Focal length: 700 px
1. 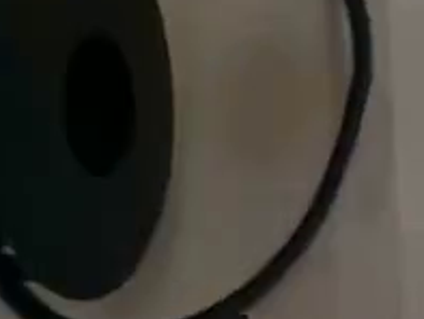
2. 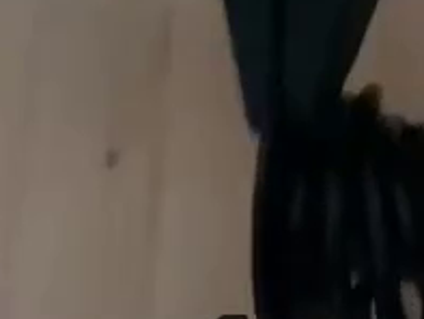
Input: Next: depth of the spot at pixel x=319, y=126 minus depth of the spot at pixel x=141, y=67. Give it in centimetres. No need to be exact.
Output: -10
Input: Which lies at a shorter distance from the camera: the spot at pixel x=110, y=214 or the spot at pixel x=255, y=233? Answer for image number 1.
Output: spot at pixel x=110, y=214
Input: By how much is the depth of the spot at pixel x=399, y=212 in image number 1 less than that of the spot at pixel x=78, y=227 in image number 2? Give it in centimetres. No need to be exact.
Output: 4
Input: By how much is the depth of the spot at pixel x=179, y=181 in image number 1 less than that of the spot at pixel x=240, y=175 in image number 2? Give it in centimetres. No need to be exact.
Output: 3
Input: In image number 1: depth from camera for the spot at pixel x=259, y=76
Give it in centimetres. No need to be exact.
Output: 18
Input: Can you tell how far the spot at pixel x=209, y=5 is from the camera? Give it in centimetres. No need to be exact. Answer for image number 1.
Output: 18
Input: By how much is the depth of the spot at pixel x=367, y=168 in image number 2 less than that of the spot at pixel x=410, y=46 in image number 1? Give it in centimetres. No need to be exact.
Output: 6
